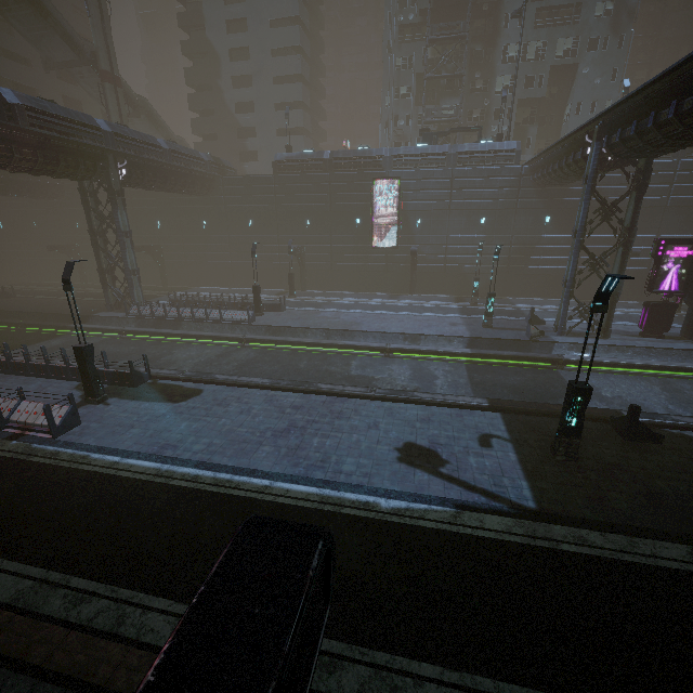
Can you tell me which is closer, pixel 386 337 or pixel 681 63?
pixel 681 63

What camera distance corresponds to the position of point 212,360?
2183cm

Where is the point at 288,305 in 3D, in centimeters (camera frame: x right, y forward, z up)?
(-529, 3166, 371)

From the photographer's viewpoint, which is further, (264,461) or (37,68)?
(37,68)

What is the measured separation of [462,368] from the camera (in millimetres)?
20297

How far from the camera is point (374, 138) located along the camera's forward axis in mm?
73438

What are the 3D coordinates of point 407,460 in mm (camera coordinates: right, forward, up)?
(1877, 10633, -3506)

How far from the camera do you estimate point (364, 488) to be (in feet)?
31.2

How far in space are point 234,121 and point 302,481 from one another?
54.5 meters

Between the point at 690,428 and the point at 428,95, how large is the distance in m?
46.8

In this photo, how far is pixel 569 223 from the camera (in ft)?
105

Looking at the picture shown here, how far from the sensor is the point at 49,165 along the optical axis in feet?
71.6

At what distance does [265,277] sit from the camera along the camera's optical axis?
132ft

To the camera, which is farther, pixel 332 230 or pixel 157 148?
pixel 332 230

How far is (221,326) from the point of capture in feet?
86.0

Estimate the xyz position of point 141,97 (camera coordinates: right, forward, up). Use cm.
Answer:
(-2546, 4300, 3084)

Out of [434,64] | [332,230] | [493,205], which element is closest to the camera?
[493,205]

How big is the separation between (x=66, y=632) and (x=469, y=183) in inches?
1463

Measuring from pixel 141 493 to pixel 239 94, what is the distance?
180ft

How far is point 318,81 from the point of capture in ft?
170

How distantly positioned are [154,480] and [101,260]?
26029mm

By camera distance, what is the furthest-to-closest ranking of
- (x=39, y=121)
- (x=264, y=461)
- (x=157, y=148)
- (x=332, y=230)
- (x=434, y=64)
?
1. (x=434, y=64)
2. (x=332, y=230)
3. (x=157, y=148)
4. (x=39, y=121)
5. (x=264, y=461)

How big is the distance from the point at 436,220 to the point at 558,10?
29219 mm
